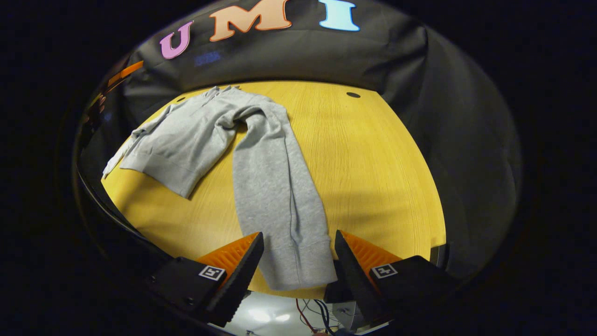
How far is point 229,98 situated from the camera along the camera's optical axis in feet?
1.262

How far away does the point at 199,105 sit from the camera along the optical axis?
39.7 cm

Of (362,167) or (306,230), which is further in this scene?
(362,167)

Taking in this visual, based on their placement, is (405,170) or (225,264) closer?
(225,264)

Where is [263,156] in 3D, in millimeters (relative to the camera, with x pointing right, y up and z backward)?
(-58, 29, -235)

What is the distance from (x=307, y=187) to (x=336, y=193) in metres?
0.046

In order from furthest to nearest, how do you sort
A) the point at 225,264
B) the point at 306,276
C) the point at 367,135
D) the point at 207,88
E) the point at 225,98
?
the point at 207,88 → the point at 225,98 → the point at 367,135 → the point at 306,276 → the point at 225,264

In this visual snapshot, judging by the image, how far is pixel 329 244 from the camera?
0.154m

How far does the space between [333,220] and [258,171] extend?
0.134 metres

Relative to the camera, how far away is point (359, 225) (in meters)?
0.179

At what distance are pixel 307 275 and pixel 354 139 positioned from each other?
0.285m

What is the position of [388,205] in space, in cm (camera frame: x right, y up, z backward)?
(13.7, -5.7, -19.5)

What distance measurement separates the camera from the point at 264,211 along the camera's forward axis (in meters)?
0.185

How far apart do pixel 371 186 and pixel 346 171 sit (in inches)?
1.97

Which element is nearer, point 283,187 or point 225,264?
point 225,264

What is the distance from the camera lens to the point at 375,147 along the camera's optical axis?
0.279 meters

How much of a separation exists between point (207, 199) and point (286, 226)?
5.45 inches

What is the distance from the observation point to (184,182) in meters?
0.214

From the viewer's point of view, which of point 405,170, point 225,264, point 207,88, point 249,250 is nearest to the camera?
point 225,264

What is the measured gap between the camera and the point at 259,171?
0.221 metres

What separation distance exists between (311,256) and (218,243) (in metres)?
0.125

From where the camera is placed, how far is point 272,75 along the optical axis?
1.835 ft

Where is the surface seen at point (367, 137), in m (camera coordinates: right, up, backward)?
(0.152, 0.086, -0.299)
